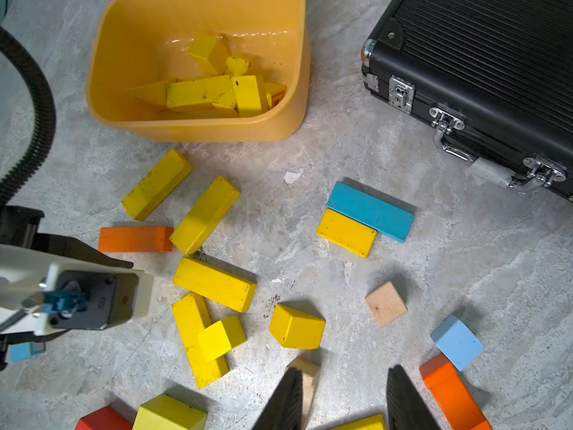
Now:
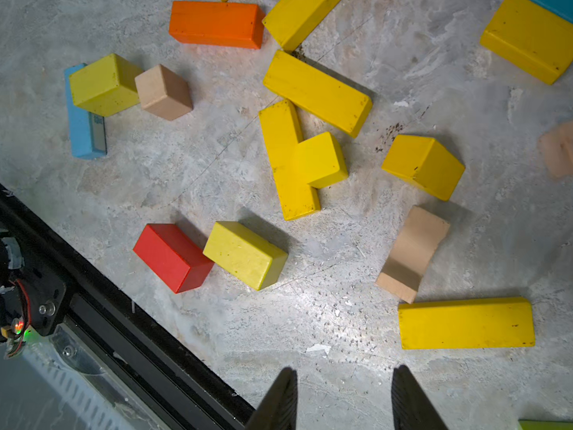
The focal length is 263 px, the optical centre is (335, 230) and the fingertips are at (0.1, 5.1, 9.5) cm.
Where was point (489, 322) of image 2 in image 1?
out of view
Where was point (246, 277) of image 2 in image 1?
out of view
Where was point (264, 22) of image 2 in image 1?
[170, 239]
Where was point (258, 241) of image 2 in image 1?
[177, 415]
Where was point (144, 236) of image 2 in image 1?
out of view
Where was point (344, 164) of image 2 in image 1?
[241, 333]
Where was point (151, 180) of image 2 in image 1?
[86, 368]
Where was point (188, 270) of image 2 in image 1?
out of view
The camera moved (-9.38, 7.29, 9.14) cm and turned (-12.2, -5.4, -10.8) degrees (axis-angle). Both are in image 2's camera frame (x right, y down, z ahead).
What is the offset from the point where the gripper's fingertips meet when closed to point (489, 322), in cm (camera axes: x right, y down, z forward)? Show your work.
Match in image 1: out of view, so can't triangulate
Depth by eye ≈ 18.8 cm
Right of the camera ≈ 11.0 cm
Down from the camera ≈ 6.1 cm
Offset = (right, down, depth) - fingertips = (11.0, 6.1, 18.8) - (0.1, 5.1, 9.5) = (10.9, 1.0, 9.3) cm
Would closing now pinch that exact spot? no
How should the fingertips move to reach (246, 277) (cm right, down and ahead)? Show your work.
Match in image 1: out of view, so can't triangulate
Depth by eye ≈ 21.1 cm
Right of the camera ≈ -7.2 cm
Down from the camera ≈ 3.5 cm
Offset = (right, down, depth) - fingertips = (-7.2, 3.5, 21.1) - (0.1, 5.1, 9.5) = (-7.3, -1.6, 11.6) cm
Would closing now pinch that exact spot? no
